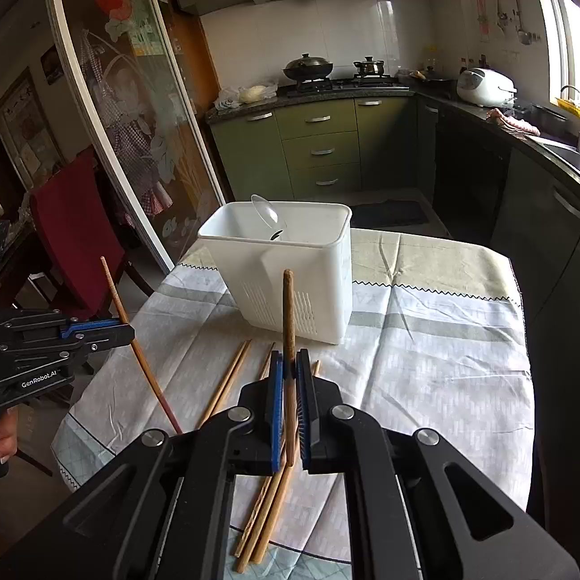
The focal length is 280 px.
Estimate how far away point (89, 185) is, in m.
0.879
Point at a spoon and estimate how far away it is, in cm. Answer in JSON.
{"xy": [265, 210], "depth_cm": 27.1}
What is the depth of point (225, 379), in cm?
32.0
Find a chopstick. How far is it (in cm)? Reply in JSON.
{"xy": [221, 393], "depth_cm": 31.0}
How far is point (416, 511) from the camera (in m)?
0.049
